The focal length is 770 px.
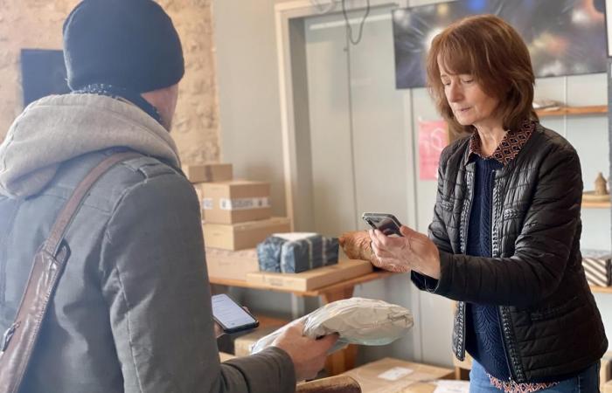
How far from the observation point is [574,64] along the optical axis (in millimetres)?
3510

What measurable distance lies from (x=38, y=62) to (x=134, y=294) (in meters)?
3.61

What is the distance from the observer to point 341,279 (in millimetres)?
4062

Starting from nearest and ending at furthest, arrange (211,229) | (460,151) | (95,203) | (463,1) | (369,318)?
(95,203) → (369,318) → (460,151) → (463,1) → (211,229)

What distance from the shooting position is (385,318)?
1706 mm

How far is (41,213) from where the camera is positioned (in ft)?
3.88

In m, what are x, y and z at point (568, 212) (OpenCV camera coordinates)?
(0.60, 0.04, 1.76)

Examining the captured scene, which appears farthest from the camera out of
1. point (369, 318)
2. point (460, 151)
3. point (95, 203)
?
point (460, 151)

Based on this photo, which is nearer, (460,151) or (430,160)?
(460,151)

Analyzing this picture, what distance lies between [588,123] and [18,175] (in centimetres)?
304

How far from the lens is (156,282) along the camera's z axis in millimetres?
1098

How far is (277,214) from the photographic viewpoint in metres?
4.95

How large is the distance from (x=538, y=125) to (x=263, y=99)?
3.15 metres

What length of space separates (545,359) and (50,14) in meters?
3.65

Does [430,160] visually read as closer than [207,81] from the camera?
Yes

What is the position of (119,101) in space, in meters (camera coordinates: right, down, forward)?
(-0.29, -0.15, 1.20)

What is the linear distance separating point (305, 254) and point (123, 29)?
2.88 metres

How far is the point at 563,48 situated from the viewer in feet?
11.6

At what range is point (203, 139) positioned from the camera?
5246mm

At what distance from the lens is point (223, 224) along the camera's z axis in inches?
175

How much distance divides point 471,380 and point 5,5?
3450 millimetres

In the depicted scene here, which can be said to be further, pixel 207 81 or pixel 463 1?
pixel 207 81

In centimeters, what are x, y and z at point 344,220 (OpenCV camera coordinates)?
(24, 15, 478)
